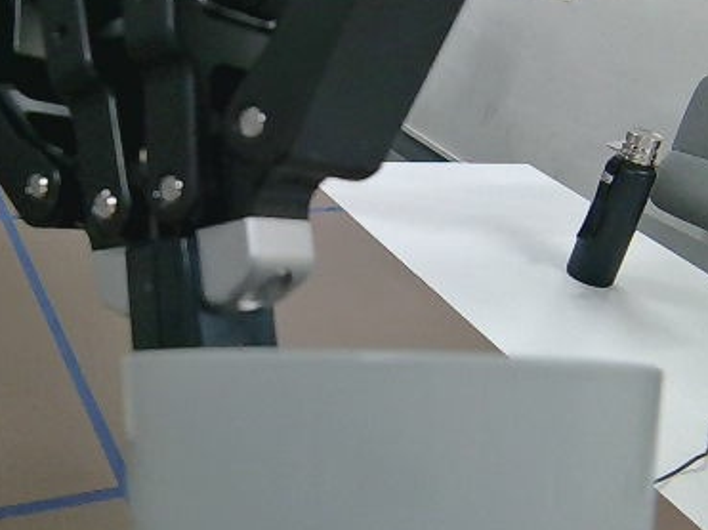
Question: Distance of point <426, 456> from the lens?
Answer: 11.5 centimetres

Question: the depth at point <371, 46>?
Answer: 14.4 centimetres

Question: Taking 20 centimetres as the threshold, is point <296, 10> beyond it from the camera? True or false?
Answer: False

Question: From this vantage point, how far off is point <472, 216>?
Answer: 145.9 centimetres

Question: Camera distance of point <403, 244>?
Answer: 129.3 centimetres

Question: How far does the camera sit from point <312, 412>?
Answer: 11.4 centimetres

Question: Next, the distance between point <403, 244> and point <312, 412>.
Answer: 118.2 centimetres

